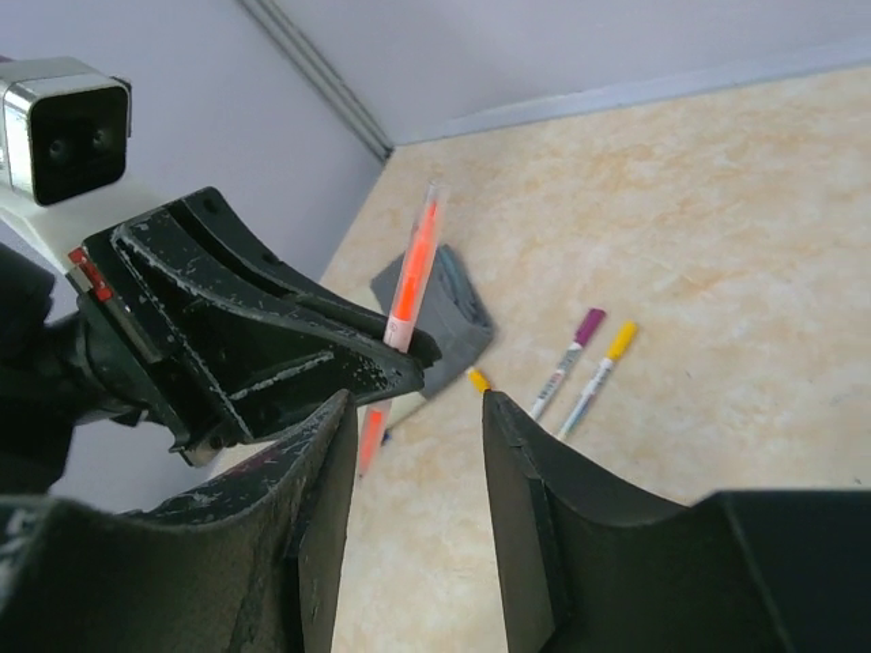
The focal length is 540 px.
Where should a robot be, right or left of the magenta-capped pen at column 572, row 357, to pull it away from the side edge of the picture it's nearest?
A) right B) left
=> B
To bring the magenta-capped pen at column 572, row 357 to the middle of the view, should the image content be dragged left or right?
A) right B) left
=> B
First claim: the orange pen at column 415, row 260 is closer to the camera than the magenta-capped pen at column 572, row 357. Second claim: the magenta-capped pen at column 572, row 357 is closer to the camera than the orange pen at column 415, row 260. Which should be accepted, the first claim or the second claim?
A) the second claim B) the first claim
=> B
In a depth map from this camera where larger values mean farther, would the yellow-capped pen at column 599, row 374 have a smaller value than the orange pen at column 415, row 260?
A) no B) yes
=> A
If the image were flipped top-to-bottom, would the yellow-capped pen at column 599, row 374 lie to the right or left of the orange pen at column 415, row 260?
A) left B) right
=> B
